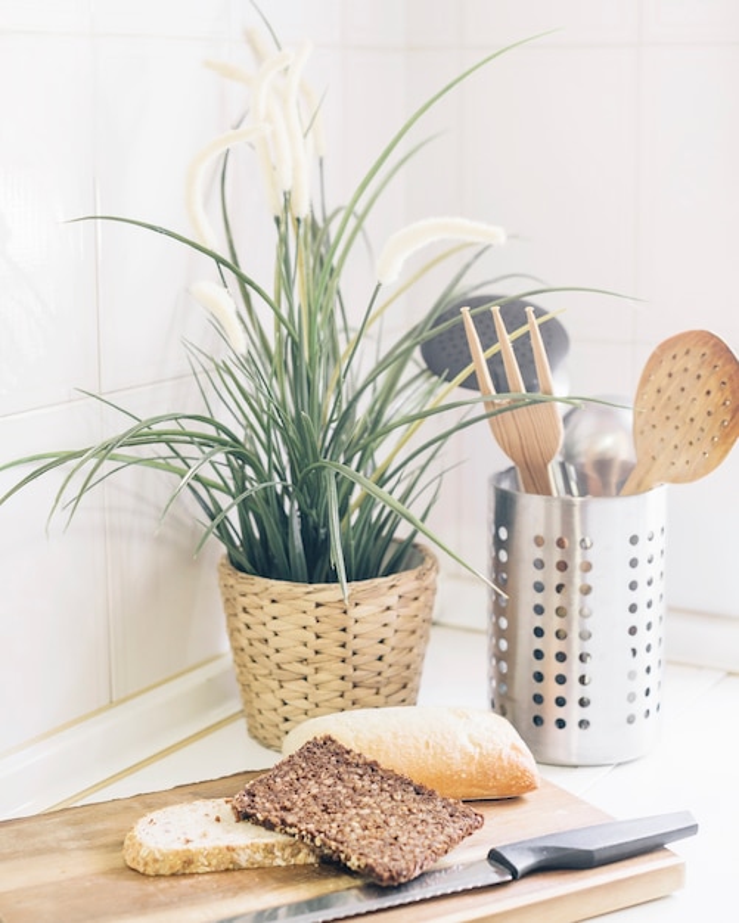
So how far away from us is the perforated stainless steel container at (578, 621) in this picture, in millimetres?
1386
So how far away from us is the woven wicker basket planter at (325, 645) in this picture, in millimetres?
1379
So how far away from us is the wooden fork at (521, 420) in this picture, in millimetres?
1384
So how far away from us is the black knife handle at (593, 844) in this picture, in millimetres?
1232
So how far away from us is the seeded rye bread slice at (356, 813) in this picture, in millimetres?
1233
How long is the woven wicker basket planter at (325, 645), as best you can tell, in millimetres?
126
